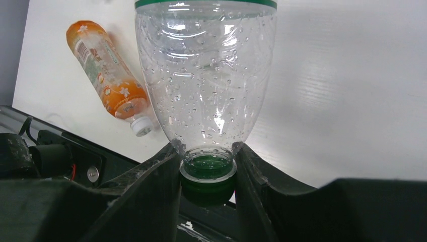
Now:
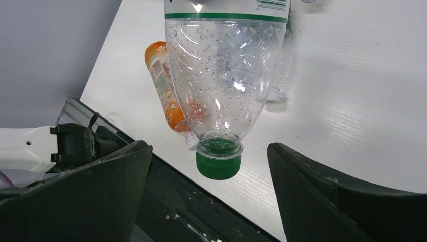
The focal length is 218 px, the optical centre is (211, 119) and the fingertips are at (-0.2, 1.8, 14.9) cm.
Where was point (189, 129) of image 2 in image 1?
[133, 114]
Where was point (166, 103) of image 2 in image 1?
[101, 89]
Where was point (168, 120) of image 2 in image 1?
[106, 108]
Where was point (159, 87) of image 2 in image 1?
[90, 73]
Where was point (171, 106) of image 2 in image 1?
[106, 91]
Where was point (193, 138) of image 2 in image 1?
[137, 122]
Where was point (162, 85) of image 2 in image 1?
[93, 70]
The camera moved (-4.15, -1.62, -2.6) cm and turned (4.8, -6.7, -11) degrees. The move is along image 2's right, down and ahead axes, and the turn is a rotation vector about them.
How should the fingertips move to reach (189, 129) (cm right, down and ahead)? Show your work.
Match in image 1: (133, 114)
Lens distortion: small
Corrected for the turn = (133, 114) rotated by (-4.8, 6.7, 11) degrees = (161, 120)
Disparity in x = 161 − 189 = -28 px
Pixels from centre = 161 − 211 = -50 px
Depth = (focal length × move right − pixels from centre × move ahead) ÷ disparity = (218 × (-4.15) − (-50) × (-2.6)) ÷ (-28) = (-904.7 − 130) ÷ (-28) = -1034.7 ÷ (-28) = 37.0 cm
Right of the camera = (x − centre x) × depth ÷ focal length = (189 − 211) × 37.0 ÷ 218 = -3.7 cm
Down from the camera = (y − centre y) × depth ÷ focal length = (129 − 119) × 37.0 ÷ 218 = 1.7 cm
From the fingertips = (right, down, depth) − fingertips = (-3.7, 1.7, 37.0) − (-0.2, 1.8, 14.9) = (-3.5, -0.1, 22.1) cm
If I closed now, would that point be between the fingertips? no
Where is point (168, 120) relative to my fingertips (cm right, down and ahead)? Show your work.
Match in image 1: (106, 108)
Lens distortion: small
Corrected for the turn = (106, 108) rotated by (-4.8, 6.7, 11) degrees = (138, 110)
Disparity in x = 138 − 168 = -30 px
Pixels from centre = 138 − 211 = -73 px
Depth = (focal length × move right − pixels from centre × move ahead) ÷ disparity = (218 × (-4.15) − (-73) × (-2.6)) ÷ (-30) = (-904.7 − 189.8) ÷ (-30) = -1094.5 ÷ (-30) = 36.5 cm
Right of the camera ≈ -7.3 cm
Down from the camera ≈ 0.0 cm
From the fingertips = (right, down, depth) − fingertips = (-7.3, 0.0, 36.5) − (-0.2, 1.8, 14.9) = (-7.1, -1.8, 21.6) cm
If I closed now, would that point be between the fingertips? no
